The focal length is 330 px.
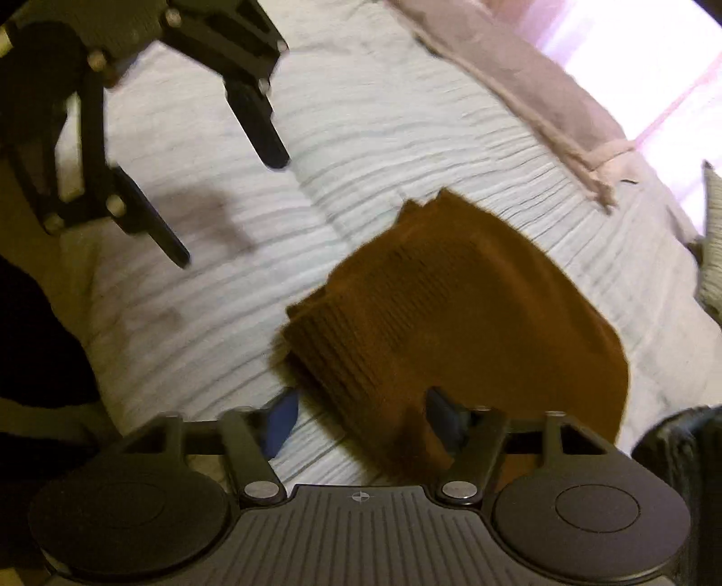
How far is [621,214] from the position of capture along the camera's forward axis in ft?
1.223

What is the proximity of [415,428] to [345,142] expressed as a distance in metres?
0.223

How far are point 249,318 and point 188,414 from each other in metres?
0.060

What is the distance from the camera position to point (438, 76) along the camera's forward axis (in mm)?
373

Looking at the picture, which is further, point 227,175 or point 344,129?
point 344,129

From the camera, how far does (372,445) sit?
0.141m

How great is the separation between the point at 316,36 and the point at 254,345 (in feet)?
1.442

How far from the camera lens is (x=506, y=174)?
30.2 centimetres

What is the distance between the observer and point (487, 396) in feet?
0.542

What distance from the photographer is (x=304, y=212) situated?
0.209 meters

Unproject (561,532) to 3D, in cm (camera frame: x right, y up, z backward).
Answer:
(3.6, -3.9, -4.0)

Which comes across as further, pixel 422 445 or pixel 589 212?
pixel 589 212

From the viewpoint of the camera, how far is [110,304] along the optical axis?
15.2 cm

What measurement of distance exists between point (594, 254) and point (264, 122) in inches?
13.75

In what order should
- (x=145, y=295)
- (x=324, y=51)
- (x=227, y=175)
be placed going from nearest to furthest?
1. (x=145, y=295)
2. (x=227, y=175)
3. (x=324, y=51)

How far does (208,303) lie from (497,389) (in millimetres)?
166

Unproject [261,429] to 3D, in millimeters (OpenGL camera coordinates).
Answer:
(-26, -34, -86)

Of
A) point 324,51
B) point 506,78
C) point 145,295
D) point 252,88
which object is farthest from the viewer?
point 506,78

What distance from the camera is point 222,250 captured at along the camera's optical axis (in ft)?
0.597

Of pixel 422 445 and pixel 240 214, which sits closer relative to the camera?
pixel 422 445

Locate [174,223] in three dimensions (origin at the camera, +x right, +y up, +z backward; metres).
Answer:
(-0.112, 0.053, -0.181)

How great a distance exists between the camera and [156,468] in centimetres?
5.6

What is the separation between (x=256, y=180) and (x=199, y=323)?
10.8cm
